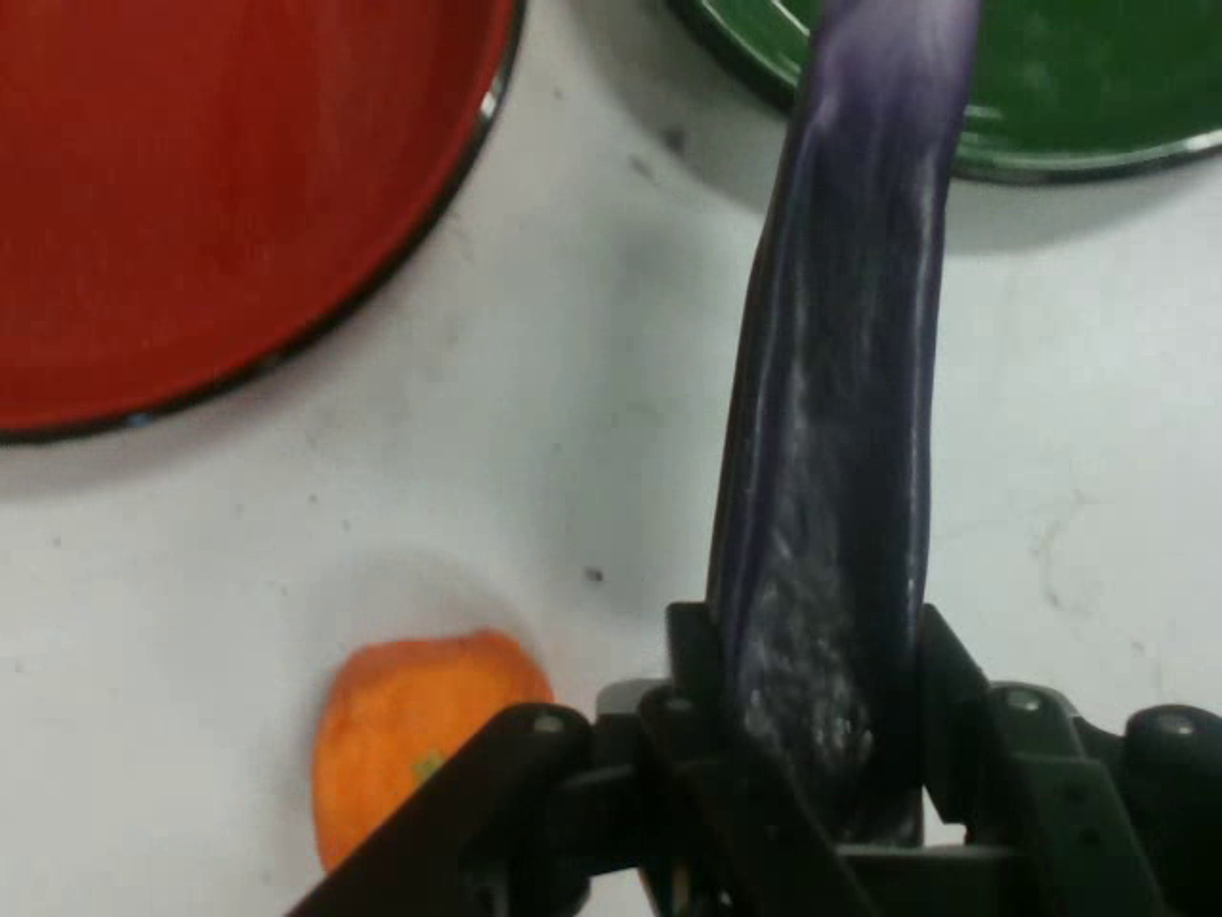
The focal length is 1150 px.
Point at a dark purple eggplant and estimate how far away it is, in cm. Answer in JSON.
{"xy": [821, 539], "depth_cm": 17.1}
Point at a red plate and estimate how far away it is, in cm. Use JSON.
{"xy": [222, 163], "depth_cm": 30.7}
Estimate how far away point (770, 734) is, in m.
0.17
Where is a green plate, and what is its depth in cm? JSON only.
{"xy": [1093, 86], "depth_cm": 30.1}
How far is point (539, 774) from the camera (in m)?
0.12
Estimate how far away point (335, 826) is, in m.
0.25
